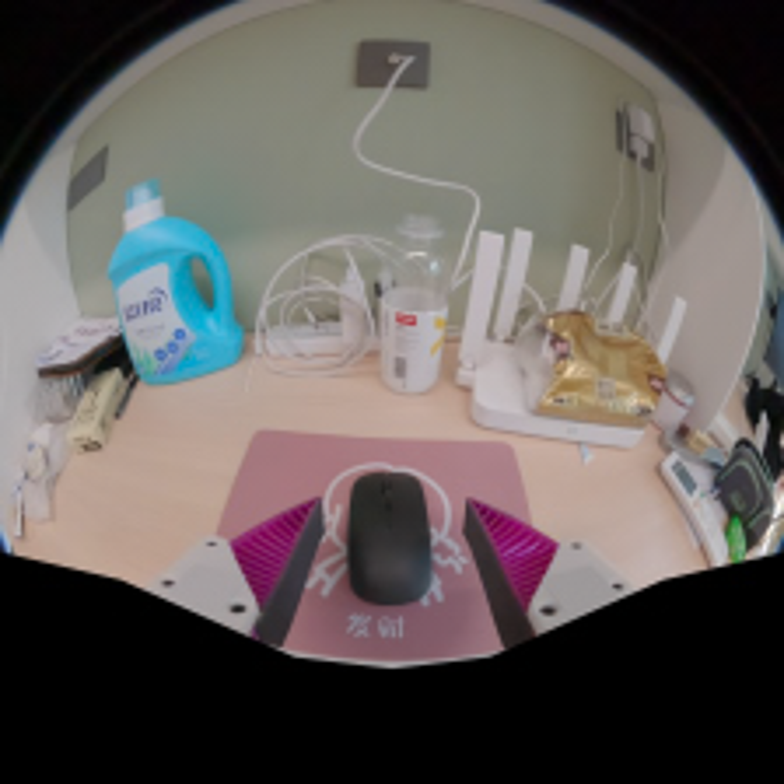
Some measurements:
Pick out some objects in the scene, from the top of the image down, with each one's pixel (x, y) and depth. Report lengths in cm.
1. clear plastic bottle: [414, 309], 27.6 cm
2. blue detergent bottle: [169, 337], 30.2 cm
3. white power strip: [327, 337], 37.6 cm
4. gold snack bag: [600, 376], 25.4 cm
5. pink mouse pad: [281, 470], 25.7 cm
6. black computer mouse: [386, 540], 18.2 cm

